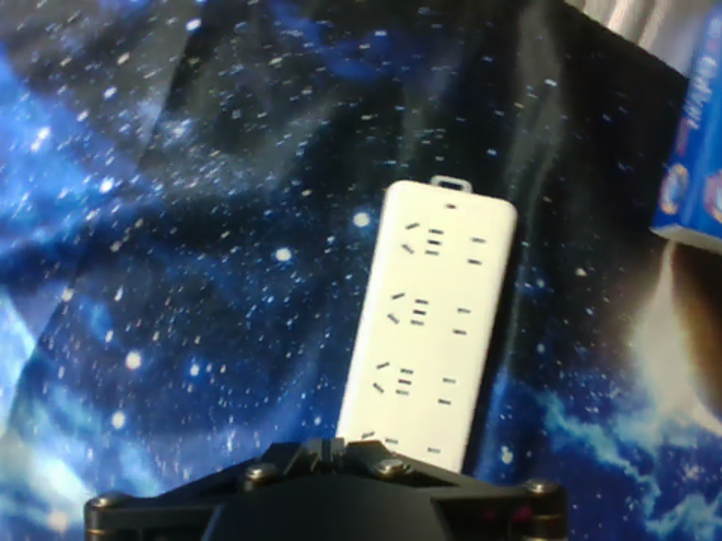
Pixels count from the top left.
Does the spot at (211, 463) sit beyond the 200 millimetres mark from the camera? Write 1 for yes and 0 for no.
1
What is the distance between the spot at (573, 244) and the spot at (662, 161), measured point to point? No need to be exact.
roughly 73 millimetres
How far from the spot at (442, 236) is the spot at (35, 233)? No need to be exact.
roughly 246 millimetres
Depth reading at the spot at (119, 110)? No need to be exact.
roughly 409 millimetres
